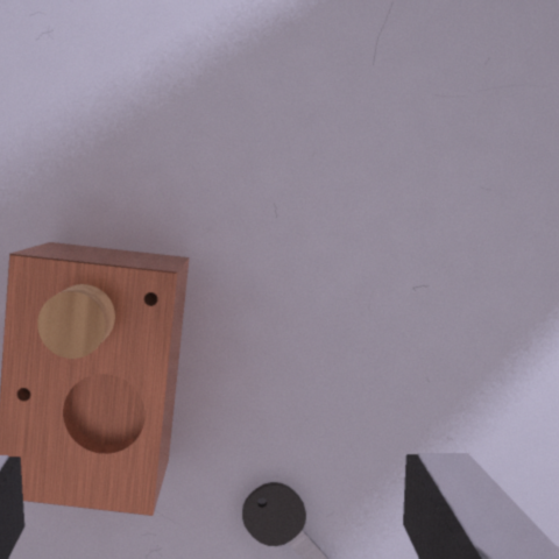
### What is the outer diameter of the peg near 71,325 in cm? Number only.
2.0

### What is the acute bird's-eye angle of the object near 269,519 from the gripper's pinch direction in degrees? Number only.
49

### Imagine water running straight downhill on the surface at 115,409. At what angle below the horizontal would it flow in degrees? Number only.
0

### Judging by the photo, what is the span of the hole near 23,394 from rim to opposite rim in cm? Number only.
0.5

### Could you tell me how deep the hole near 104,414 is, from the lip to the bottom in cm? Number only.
0.9

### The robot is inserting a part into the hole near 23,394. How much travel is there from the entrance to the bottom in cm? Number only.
0.7

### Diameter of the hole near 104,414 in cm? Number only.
2.7

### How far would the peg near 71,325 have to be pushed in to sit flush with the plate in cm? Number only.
1.6

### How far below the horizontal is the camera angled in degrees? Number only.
82

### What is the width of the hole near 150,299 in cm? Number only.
0.4

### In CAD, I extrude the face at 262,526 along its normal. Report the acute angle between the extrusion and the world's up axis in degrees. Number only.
0

